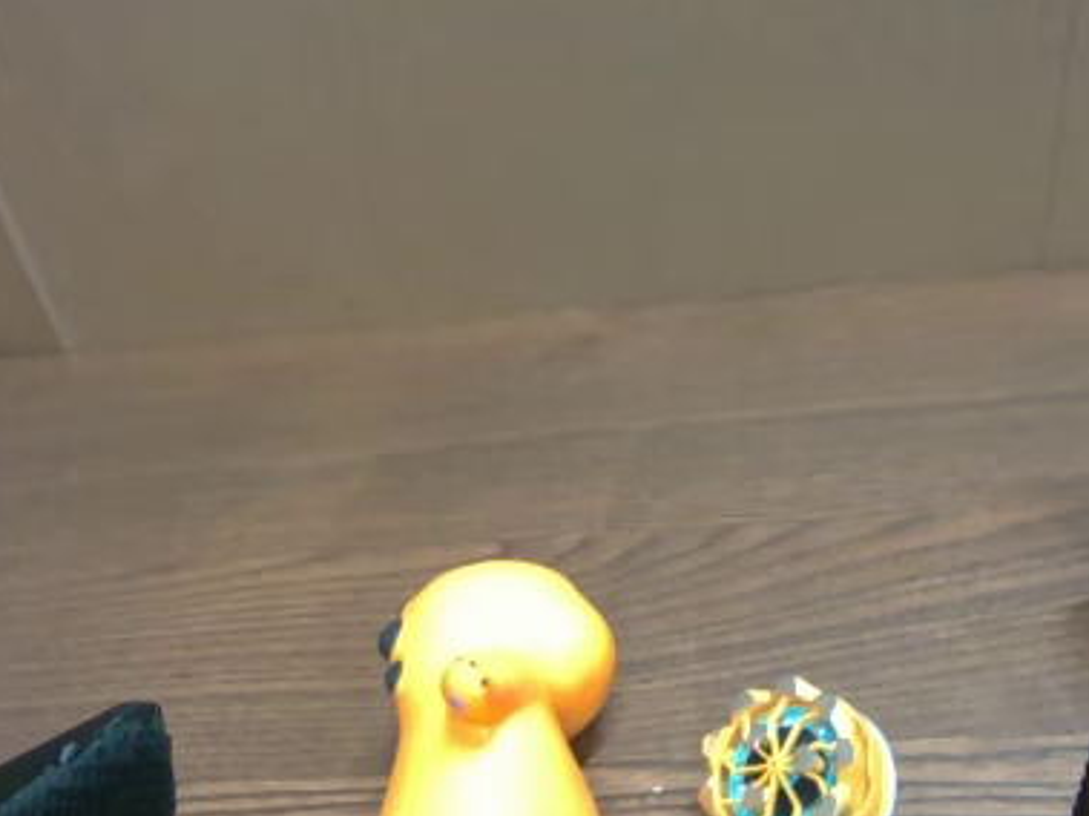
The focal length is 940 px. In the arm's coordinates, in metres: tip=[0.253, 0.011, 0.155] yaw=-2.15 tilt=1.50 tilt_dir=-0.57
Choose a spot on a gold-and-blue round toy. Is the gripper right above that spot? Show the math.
Gold-and-blue round toy: pixel (800, 782)
Where the gripper would land: below the image
Gap right in the image ~ 0.032 m
Gap up in the image ~ 0.101 m
Image right, in the arm's axes = (cos(yaw), sin(yaw)) = (cos(-2.15), sin(-2.15)) = (-0.547, -0.837)
Image up, in the arm's axes = (-sin(yaw), cos(yaw)) = (0.837, -0.547)
Move = gap right * image right + gap up * image up = 0.032 * (-0.547, -0.837) + 0.101 * (0.837, -0.547) = (0.067, -0.082) m
Goal = tip + move = (0.253, 0.011) + (0.067, -0.082) = (0.320, -0.071) m
Length of the move = sqrt(0.067**2 + (-0.082)**2) = 0.106 m
Lined up (within 0.02 m)? 0.106 >= 0.02, so no
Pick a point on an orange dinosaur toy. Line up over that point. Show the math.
Orange dinosaur toy: pixel (489, 751)
Where the gripper would land: below the image
Gap right in the image ~ -0.044 m
Gap up in the image ~ 0.089 m
Image right, in the arm's axes = (cos(yaw), sin(yaw)) = (cos(-2.15), sin(-2.15)) = (-0.547, -0.837)
Image up, in the arm's axes = (-sin(yaw), cos(yaw)) = (0.837, -0.547)
Move = gap right * image right + gap up * image up = -0.044 * (-0.547, -0.837) + 0.089 * (0.837, -0.547) = (0.099, -0.012) m
Goal = tip + move = (0.253, 0.011) + (0.099, -0.012) = (0.352, -0.001) m
Length of the move = sqrt(0.099**2 + (-0.012)**2) = 0.100 m
Lined up to begin with (within 0.02 m)? 0.100 >= 0.02, so no
